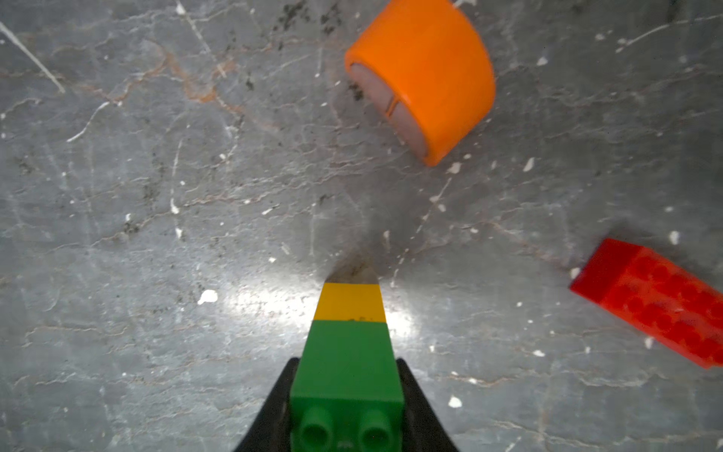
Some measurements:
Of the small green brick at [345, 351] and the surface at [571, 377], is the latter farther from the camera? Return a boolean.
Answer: True
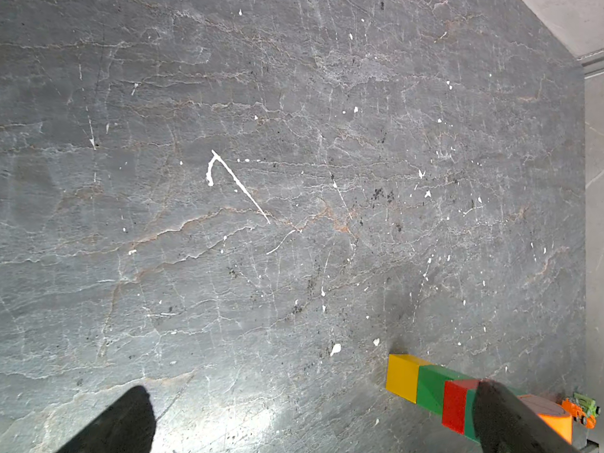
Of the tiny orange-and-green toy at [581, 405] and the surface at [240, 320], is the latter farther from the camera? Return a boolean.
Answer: False
